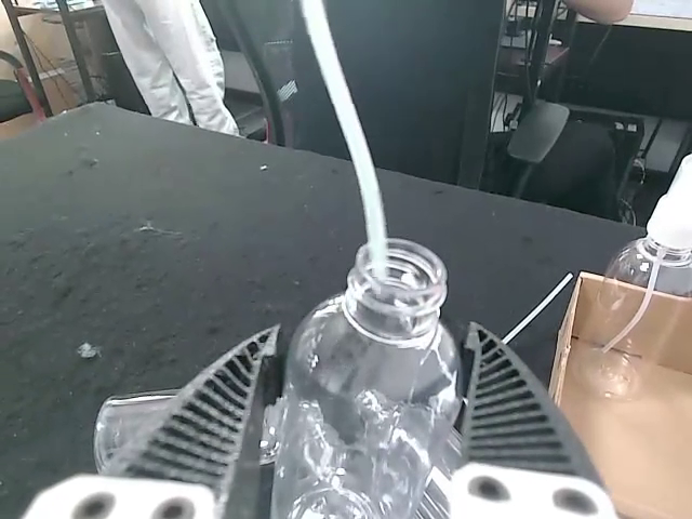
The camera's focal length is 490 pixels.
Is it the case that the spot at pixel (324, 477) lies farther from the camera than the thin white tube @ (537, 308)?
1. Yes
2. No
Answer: 2. No
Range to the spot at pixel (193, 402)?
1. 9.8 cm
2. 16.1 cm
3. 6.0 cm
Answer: 1. 9.8 cm
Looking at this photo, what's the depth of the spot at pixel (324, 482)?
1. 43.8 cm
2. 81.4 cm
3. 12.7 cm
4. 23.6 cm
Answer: 3. 12.7 cm
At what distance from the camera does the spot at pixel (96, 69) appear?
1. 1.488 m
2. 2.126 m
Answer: 2. 2.126 m
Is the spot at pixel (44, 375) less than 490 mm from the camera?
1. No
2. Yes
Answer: 2. Yes
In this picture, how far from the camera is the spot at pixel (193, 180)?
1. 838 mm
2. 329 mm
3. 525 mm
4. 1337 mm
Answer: 3. 525 mm
